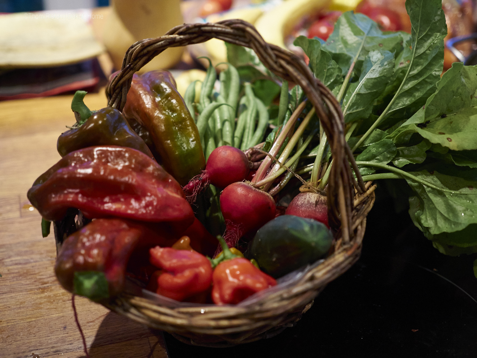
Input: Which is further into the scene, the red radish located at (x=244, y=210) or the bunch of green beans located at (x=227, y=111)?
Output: bunch of green beans
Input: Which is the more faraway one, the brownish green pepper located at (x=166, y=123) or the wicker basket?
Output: brownish green pepper
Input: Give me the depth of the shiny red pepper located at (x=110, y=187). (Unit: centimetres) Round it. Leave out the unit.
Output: 41
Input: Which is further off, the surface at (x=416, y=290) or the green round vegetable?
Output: surface at (x=416, y=290)
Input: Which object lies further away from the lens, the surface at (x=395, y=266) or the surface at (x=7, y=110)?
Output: surface at (x=7, y=110)
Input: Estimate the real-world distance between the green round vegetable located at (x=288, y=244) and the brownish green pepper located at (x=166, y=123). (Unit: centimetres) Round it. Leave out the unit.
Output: 19
